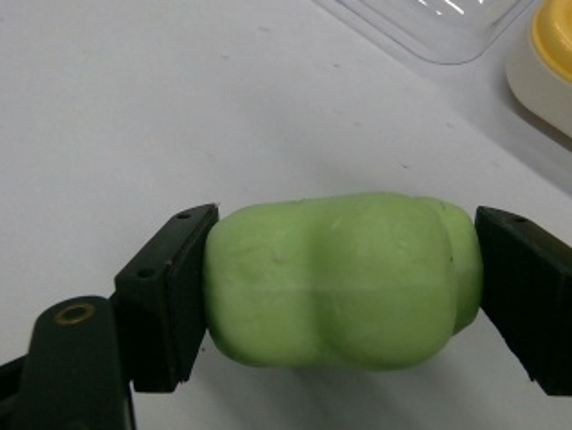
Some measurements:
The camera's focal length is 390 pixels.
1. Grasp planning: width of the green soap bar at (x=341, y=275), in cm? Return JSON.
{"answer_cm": 3.2}
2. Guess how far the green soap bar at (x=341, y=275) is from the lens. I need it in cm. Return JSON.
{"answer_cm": 7.0}
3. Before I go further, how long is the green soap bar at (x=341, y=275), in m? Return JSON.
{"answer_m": 0.060}
